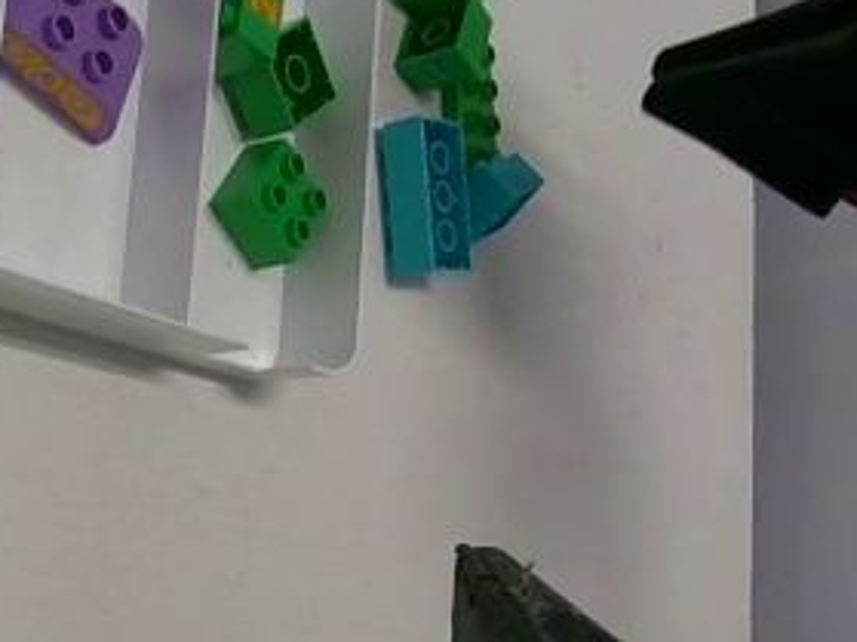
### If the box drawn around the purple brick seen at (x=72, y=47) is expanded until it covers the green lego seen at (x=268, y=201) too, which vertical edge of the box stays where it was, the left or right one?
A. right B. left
B

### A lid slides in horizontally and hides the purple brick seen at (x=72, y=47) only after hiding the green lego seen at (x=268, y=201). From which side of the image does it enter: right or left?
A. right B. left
A

